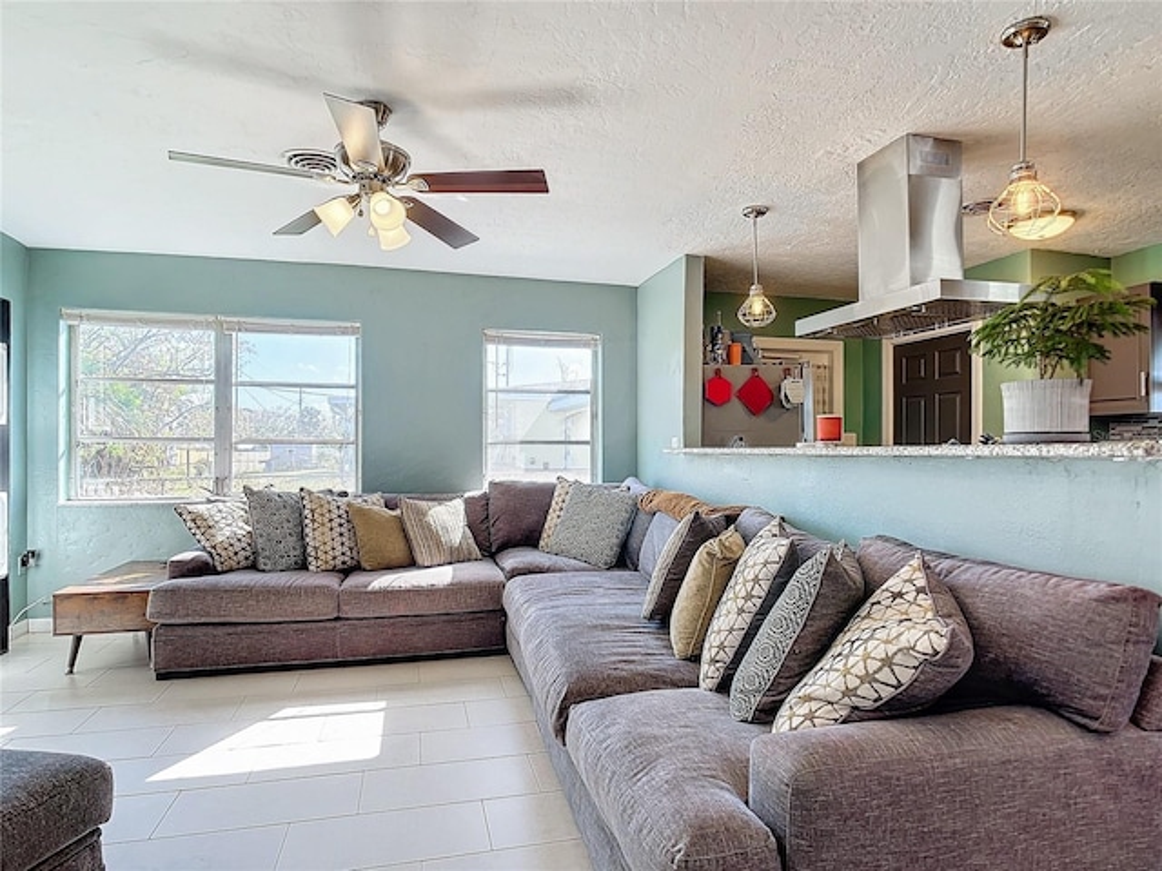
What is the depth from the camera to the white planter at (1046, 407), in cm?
168.8
